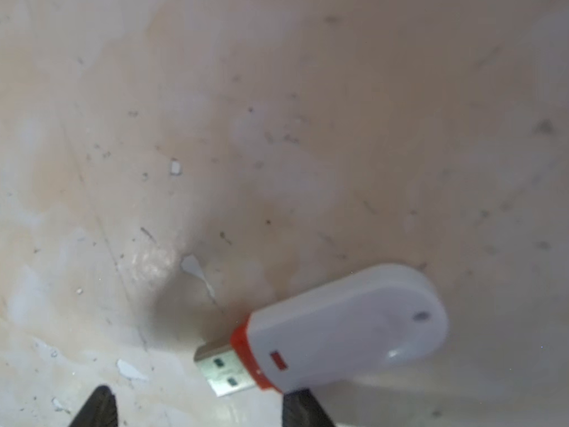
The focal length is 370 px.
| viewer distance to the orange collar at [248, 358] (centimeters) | 9.6 |
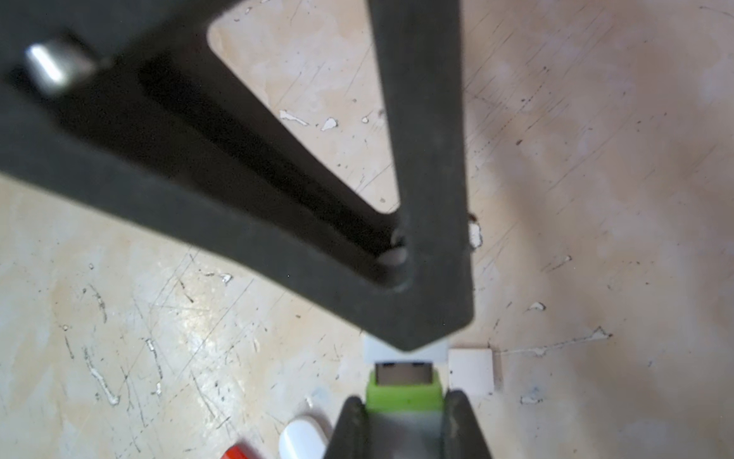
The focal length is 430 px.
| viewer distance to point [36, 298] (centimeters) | 20.6 |
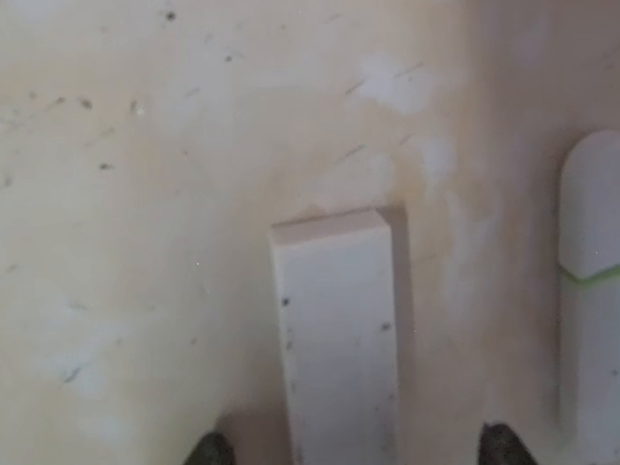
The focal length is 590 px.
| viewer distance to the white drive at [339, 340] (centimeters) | 9.6 |
